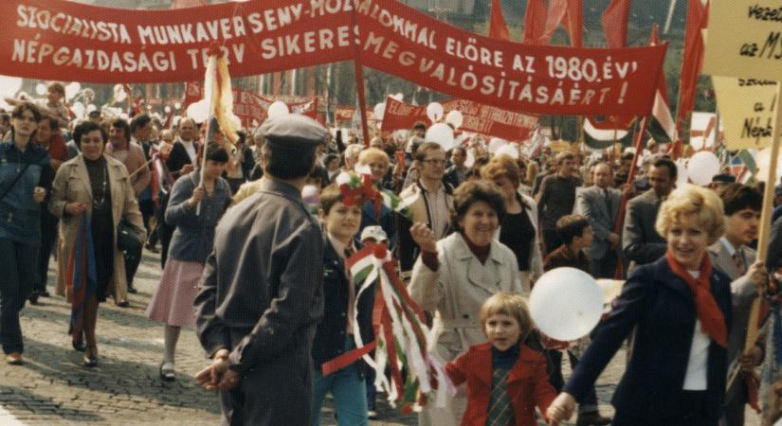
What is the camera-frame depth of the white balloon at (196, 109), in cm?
1052.3
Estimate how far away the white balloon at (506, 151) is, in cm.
1546.9
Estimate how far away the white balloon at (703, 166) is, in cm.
1028.1
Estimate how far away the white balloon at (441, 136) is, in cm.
1200.0
